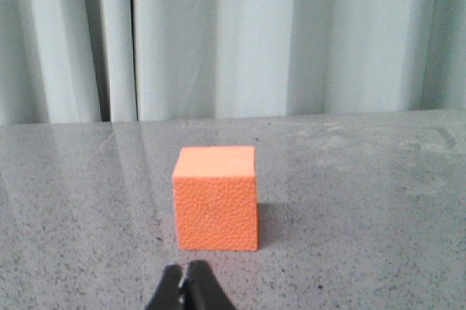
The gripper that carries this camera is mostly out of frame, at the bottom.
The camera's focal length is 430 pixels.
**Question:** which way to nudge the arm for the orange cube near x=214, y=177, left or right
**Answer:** Right

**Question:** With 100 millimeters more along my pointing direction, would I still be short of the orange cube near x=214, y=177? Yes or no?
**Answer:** Yes

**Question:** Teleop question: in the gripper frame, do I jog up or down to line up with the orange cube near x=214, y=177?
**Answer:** Down

